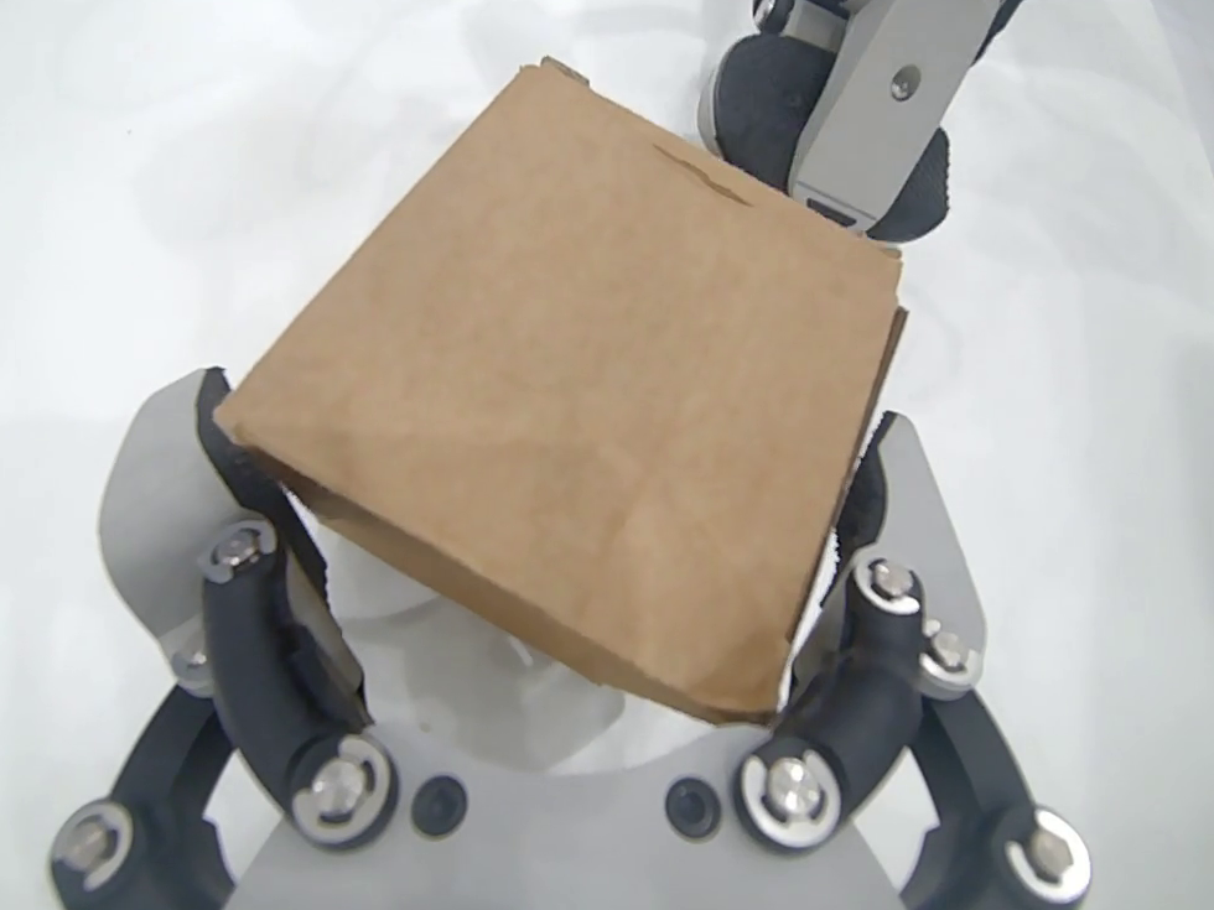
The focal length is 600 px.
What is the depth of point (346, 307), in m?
0.09
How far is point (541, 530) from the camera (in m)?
0.08
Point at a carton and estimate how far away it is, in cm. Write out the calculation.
Pixel: (582, 370)
Edge pixels: (357, 250), (832, 517)
Apparent span = √((832 - 357)² + (517 - 250)²) = 545 px
True span ≈ 8.5 cm
Depth = focal length × true span / apparent span = 600 × 8.5 / 545 = 9.4 cm
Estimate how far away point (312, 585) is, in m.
0.09
